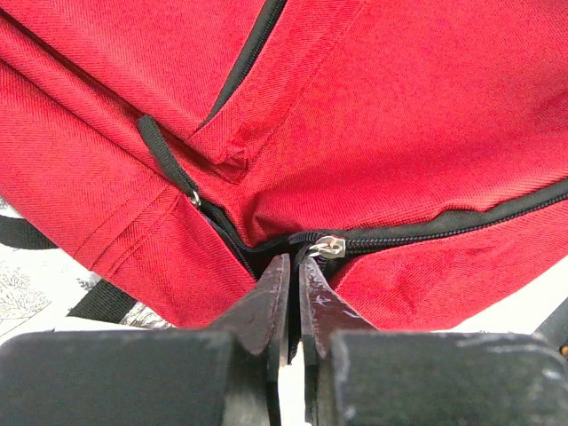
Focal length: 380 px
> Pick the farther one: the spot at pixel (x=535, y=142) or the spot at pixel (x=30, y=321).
The spot at pixel (x=30, y=321).
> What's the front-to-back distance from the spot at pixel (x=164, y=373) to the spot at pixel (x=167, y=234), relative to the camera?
17.0 centimetres.
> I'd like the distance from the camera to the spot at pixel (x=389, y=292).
17.9 centimetres.
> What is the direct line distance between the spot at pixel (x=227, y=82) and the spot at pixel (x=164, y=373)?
19.1 centimetres.
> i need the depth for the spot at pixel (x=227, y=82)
20.3 centimetres.
